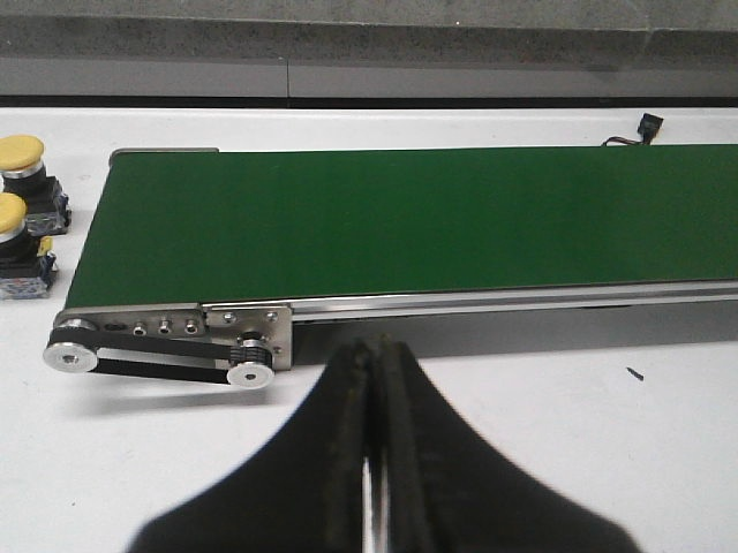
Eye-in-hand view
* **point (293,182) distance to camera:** 42.3 centimetres
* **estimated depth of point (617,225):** 41.3 centimetres
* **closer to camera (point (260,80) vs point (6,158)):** Point (6,158)
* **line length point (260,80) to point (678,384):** 47.3 centimetres
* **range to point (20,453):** 33.5 centimetres
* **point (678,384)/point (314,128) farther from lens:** Point (314,128)
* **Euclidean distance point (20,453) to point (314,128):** 38.9 centimetres
